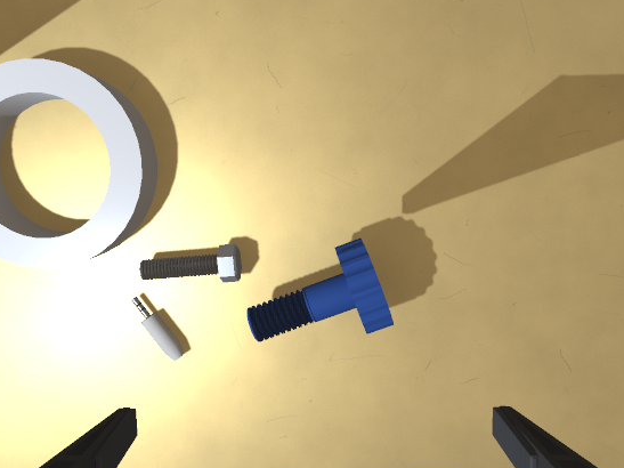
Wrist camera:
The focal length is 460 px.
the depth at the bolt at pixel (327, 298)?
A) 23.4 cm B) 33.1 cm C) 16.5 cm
A
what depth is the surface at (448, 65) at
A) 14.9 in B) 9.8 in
B
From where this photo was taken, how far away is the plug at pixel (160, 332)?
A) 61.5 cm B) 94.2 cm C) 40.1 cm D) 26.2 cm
D
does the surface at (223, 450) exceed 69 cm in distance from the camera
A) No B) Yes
A
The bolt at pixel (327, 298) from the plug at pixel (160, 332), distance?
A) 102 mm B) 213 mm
A
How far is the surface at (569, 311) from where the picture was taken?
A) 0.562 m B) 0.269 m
B
